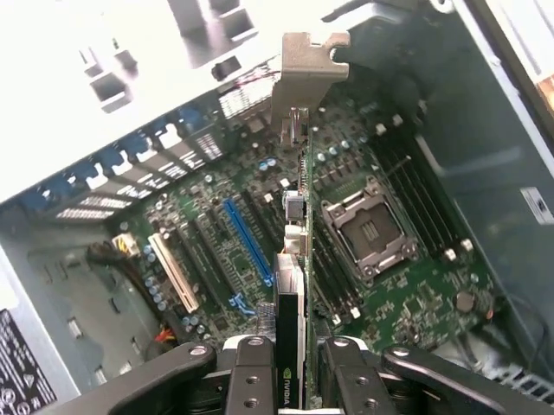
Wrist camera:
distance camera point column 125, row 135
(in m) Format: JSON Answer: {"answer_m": 0.206}
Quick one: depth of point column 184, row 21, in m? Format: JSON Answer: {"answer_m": 0.360}
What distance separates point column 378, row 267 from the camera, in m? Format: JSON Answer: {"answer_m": 0.353}
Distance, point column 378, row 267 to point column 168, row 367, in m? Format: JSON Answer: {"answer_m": 0.297}
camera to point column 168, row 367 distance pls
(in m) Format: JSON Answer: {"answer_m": 0.089}
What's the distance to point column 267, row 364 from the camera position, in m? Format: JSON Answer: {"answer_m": 0.092}
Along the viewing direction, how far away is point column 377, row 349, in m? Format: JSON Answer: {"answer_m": 0.353}
